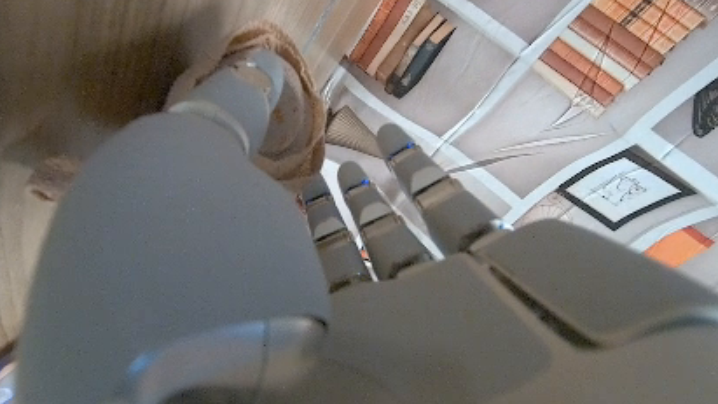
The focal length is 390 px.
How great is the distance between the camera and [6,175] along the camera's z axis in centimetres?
10.3

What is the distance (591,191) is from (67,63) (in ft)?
2.210

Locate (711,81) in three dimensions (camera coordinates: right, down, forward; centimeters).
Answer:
(39.3, -12.8, 51.9)

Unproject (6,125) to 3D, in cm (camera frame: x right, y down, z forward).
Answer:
(-9.7, -1.9, 9.1)

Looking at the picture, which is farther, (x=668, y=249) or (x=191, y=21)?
(x=668, y=249)

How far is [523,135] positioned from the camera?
0.609 m

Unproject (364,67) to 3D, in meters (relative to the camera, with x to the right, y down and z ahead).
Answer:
(0.004, -0.196, 0.619)

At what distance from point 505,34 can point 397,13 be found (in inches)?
5.73

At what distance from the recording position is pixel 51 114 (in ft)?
0.341

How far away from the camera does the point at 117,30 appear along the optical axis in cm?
10.7

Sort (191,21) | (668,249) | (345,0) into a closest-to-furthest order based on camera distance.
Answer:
1. (191,21)
2. (345,0)
3. (668,249)

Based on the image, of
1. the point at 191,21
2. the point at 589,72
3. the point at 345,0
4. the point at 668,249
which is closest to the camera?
the point at 191,21

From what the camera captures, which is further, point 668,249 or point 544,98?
point 668,249

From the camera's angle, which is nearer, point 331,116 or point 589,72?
point 589,72

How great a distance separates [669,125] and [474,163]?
0.227m

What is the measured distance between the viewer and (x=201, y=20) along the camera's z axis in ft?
0.489

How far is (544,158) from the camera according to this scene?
2.031ft

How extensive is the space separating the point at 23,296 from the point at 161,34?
14.2cm

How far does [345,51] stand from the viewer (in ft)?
1.940

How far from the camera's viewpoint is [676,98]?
536 millimetres

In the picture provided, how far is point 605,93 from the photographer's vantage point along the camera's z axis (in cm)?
55.1

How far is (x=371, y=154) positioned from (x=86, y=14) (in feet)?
2.014

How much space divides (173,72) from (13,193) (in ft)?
0.247
